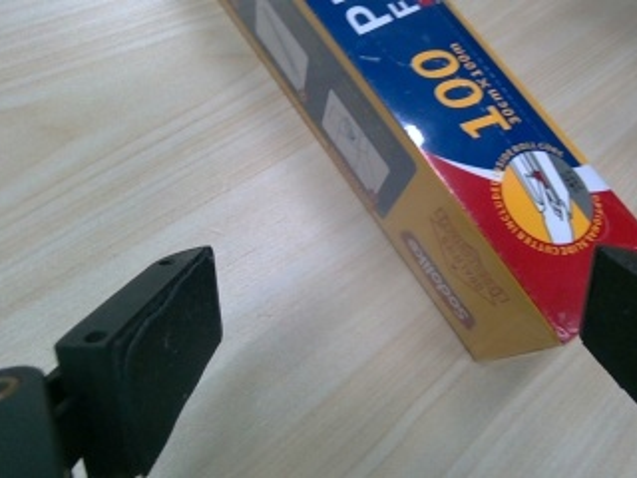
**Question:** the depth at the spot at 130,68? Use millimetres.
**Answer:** 177mm.

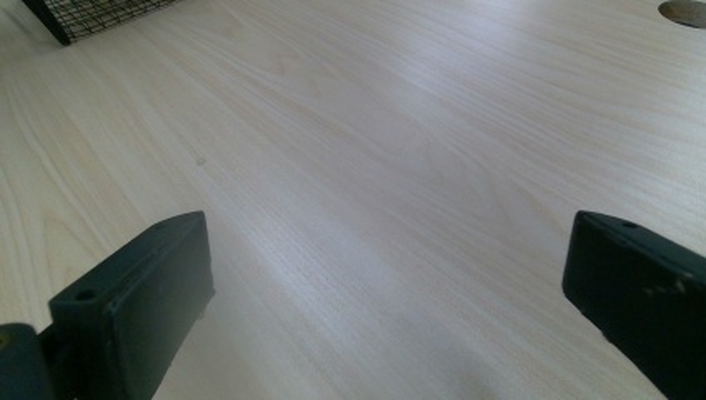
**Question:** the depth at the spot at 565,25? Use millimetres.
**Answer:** 280mm.

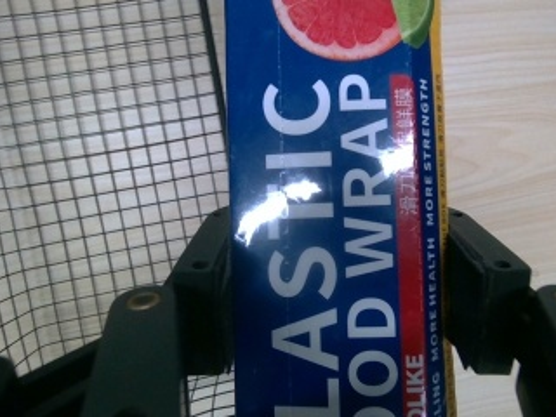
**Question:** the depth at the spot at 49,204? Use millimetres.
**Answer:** 245mm.

